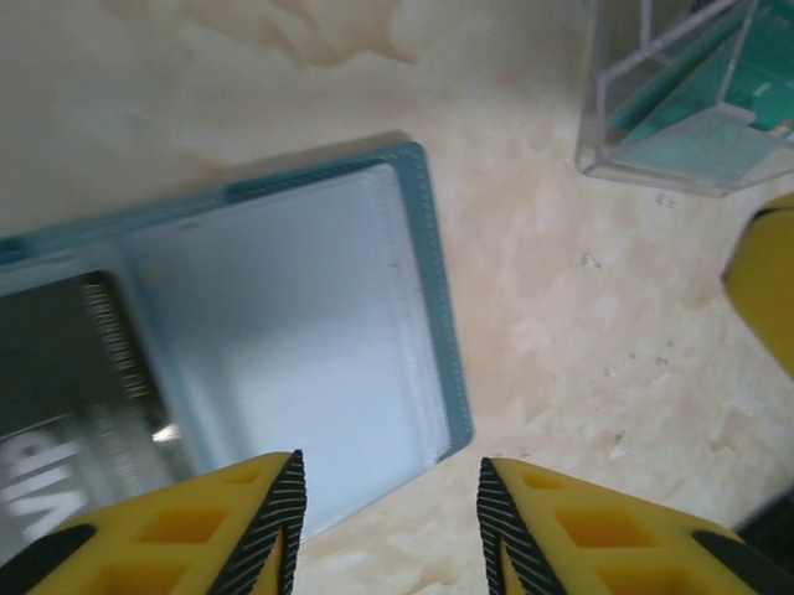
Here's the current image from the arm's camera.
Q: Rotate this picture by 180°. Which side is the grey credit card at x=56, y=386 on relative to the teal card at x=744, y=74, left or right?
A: right
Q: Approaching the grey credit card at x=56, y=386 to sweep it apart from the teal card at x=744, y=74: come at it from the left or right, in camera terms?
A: right
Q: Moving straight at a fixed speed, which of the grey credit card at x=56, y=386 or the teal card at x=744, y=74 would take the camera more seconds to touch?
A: the teal card
